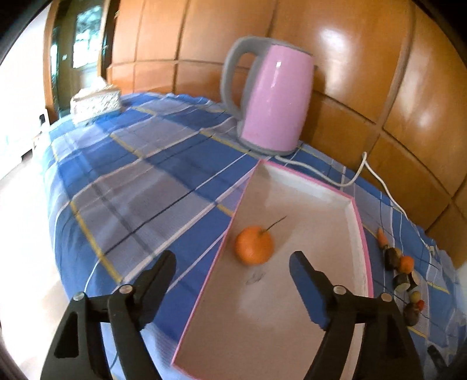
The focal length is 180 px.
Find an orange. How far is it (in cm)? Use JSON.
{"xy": [254, 245], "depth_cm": 16.1}
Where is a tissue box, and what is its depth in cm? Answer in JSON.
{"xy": [96, 102], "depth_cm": 34.6}
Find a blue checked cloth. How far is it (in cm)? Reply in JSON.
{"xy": [131, 190], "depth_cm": 22.3}
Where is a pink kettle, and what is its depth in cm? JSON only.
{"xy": [274, 99], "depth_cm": 28.2}
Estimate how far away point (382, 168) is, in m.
0.36
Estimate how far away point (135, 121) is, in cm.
39.8
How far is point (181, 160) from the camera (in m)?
0.29
